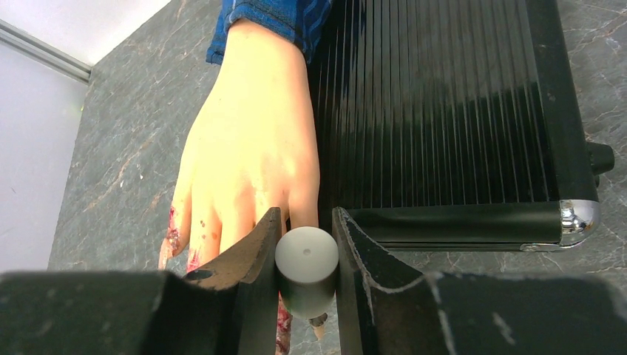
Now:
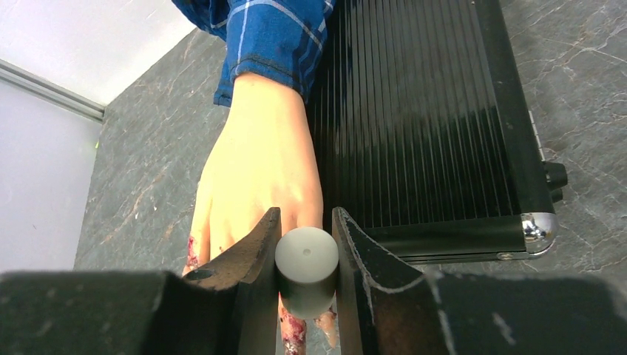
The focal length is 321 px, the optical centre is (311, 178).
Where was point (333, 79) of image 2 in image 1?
[342, 38]
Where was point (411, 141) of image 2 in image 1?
[430, 111]
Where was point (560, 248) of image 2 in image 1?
[587, 242]
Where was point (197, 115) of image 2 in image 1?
[189, 79]
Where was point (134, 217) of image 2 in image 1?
[119, 185]
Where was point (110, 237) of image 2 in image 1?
[93, 205]
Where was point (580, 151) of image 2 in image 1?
[619, 134]
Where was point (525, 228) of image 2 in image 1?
[563, 217]
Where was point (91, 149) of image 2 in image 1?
[75, 111]
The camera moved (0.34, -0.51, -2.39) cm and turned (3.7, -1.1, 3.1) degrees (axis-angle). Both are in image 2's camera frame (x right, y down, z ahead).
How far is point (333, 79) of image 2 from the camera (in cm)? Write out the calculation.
Match in image 1: (342, 38)
Lens distortion: small
With the camera's turn undone = (342, 38) rotated by (-3.7, 1.1, -3.1) degrees = (340, 60)
Shift in y = 60 - 79 = -19 px
Pixels from centre = 60 - 178 = -118 px
Depth = (focal length * move down - pixels from centre * move ahead) / shift = (321 * (-0.51) - (-118) * (-2.39)) / (-19) = (-163.71 - 282.02) / (-19) = -445.73 / (-19) = 23.5 cm
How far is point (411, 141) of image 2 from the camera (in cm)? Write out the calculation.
Match in image 1: (430, 111)
Lens distortion: small
With the camera's turn undone = (430, 111) rotated by (-3.7, 1.1, -3.1) degrees = (432, 126)
Shift in x = 432 - 411 = 21 px
Pixels from centre = 432 - 311 = 121 px
Depth = (focal length * move right - pixels from centre * move ahead) / shift = (321 * 0.34 - 121 * (-2.39)) / 21 = (109.14 - (-289.19)) / 21 = 398.33 / 21 = 19.0 cm
